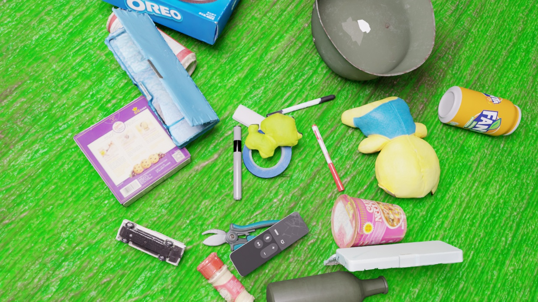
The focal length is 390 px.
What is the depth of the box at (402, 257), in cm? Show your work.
Edges: (324, 261), (462, 250)
True size across the view ~ 23.7 cm
Size in the image = sqrt((462 - 324)**2 + (261 - 250)**2) = 138 px
Depth = focal length * true size / size in the image = 390 * 23.7 / 138 = 67.0 cm
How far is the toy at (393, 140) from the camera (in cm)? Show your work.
Edges: (370, 102), (424, 196)
True size across the view ~ 21.0 cm
Size in the image = sqrt((424 - 370)**2 + (196 - 102)**2) = 108 px
Depth = focal length * true size / size in the image = 390 * 21.0 / 108 = 75.8 cm
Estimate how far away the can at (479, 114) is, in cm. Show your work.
Edges: (439, 102), (519, 123)
True size across the view ~ 17.2 cm
Size in the image = sqrt((519 - 439)**2 + (123 - 102)**2) = 83 px
Depth = focal length * true size / size in the image = 390 * 17.2 / 83 = 80.8 cm
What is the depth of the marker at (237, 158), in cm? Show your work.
Edges: (237, 125), (237, 199)
True size across the view ~ 13.9 cm
Size in the image = 199 - 125 = 74 px
Depth = focal length * true size / size in the image = 390 * 13.9 / 74 = 73.3 cm
